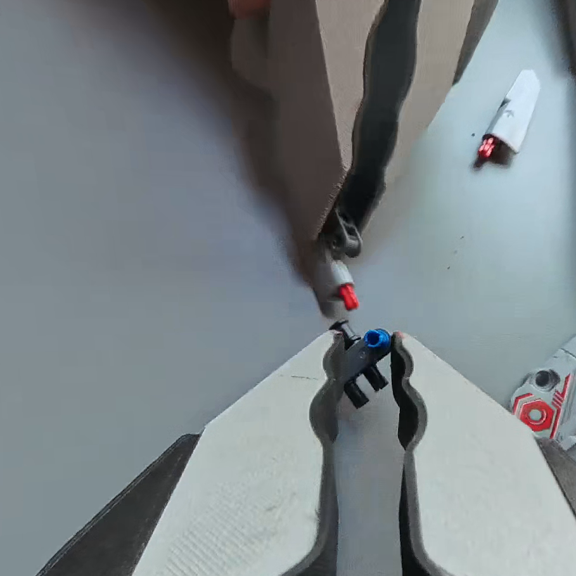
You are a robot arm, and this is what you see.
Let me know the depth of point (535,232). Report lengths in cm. Looks like 18.8 cm.
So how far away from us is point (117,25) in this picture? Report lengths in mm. Around 235 mm.
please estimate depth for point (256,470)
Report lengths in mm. I'd say 85 mm.
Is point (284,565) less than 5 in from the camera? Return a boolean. true
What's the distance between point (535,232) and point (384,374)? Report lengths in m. 0.083 m or so.
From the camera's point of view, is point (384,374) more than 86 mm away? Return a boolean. true
